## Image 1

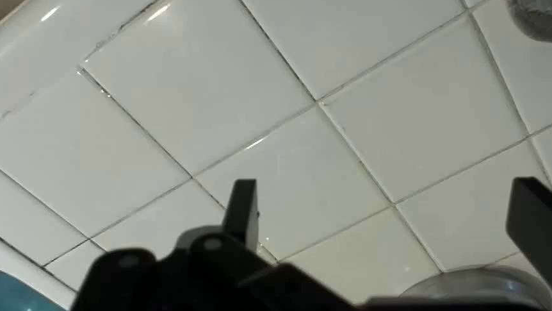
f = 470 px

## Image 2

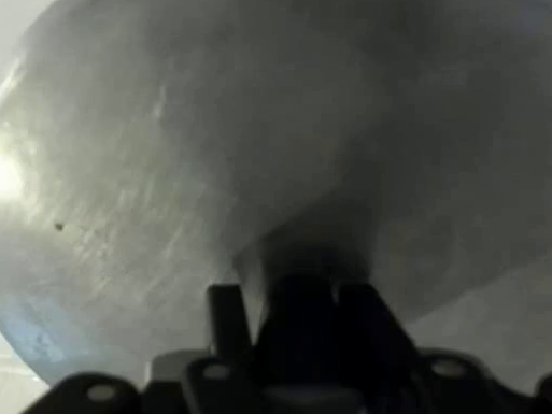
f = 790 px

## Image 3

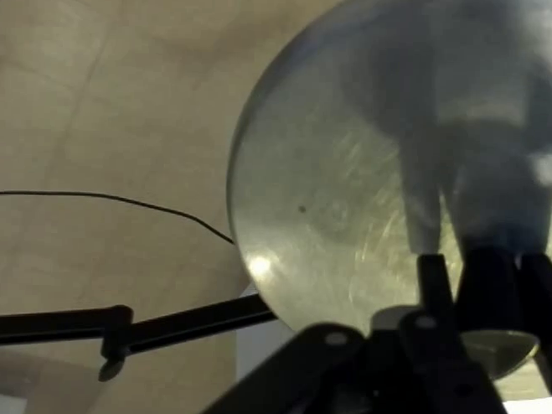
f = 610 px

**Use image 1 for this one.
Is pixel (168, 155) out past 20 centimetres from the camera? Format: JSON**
{"value": true}

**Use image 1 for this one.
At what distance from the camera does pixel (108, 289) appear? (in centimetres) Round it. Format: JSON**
{"value_cm": 10}

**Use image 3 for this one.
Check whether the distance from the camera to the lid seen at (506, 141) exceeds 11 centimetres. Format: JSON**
{"value": true}

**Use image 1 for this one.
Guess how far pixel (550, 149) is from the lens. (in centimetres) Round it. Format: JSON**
{"value_cm": 33}

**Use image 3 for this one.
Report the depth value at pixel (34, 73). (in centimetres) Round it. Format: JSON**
{"value_cm": 153}

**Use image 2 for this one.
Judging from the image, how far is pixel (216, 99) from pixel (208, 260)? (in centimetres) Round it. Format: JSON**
{"value_cm": 4}

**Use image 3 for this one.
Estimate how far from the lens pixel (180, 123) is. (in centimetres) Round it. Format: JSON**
{"value_cm": 162}

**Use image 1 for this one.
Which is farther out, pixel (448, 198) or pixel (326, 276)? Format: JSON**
{"value": "pixel (326, 276)"}

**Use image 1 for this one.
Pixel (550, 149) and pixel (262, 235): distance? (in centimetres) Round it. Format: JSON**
{"value_cm": 23}

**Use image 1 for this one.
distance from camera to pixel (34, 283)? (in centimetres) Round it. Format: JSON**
{"value_cm": 43}

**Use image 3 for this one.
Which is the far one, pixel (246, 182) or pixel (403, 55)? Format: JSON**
{"value": "pixel (246, 182)"}

